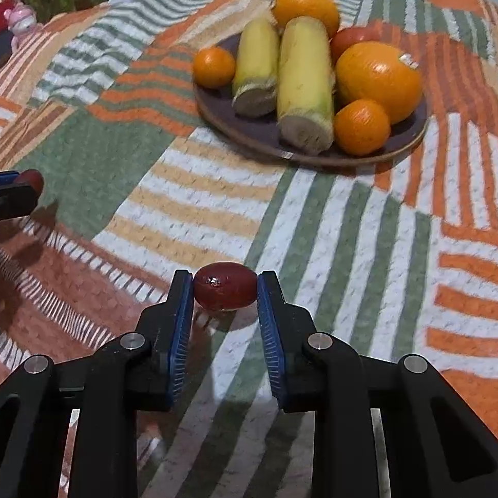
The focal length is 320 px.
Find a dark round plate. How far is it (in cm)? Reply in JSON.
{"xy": [257, 134], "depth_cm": 21.2}
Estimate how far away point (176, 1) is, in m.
0.390
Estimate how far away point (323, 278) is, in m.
0.154
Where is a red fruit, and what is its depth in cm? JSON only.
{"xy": [226, 285], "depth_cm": 11.4}
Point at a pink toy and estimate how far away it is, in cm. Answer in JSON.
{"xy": [21, 18], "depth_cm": 69.5}
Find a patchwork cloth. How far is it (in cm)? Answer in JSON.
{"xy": [466, 252], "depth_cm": 15.3}
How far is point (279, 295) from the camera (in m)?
0.099
